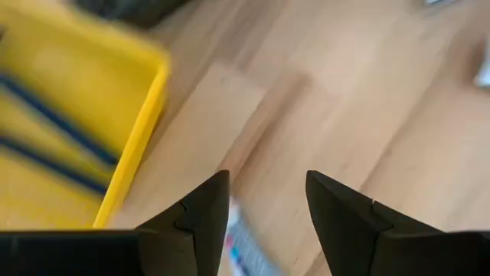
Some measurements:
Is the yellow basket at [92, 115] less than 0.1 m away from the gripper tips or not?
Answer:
No
